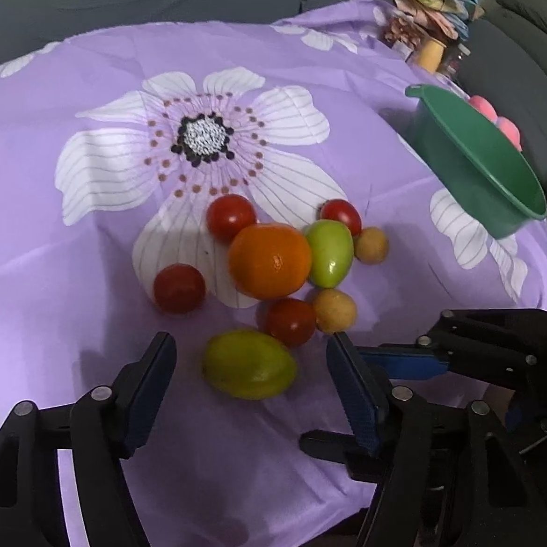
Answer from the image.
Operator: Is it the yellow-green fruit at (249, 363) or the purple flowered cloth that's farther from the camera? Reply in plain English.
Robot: The purple flowered cloth is further.
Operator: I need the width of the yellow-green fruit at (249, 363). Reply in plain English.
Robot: Something like 45 mm.
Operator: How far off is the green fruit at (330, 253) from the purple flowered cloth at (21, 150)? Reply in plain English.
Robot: Straight line: 261 mm.
